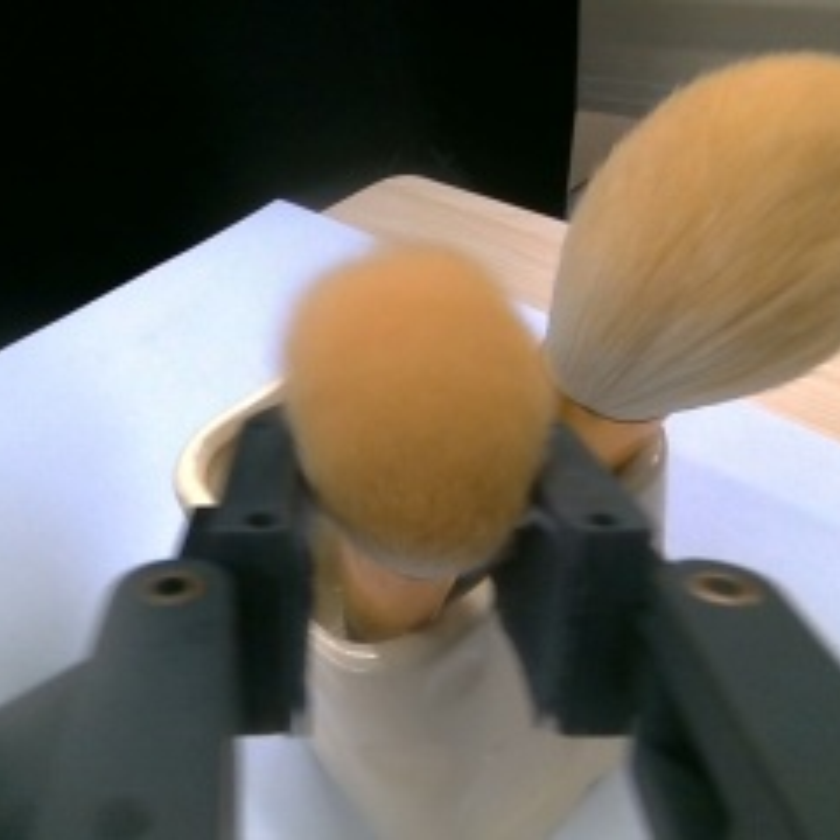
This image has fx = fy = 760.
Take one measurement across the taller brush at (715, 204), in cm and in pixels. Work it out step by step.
Physical span ≈ 4.1 cm
Opposite edges: (664, 103), (799, 372)
Apparent span = √((799 − 664)² + (372 − 103)²) = 301 px
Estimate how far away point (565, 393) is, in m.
0.104
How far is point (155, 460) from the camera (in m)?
0.342
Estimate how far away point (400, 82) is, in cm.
111.5
